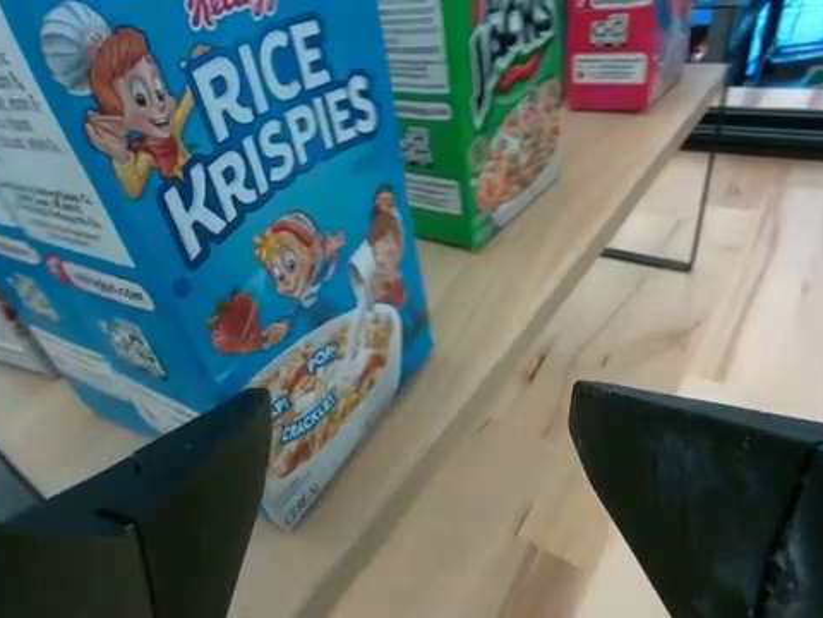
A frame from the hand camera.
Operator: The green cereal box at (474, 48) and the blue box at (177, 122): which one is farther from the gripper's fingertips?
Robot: green cereal box
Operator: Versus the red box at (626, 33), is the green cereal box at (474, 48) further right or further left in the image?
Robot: left
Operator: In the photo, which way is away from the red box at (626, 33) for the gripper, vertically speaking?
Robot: down
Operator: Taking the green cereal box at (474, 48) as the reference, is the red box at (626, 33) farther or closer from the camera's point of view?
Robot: farther
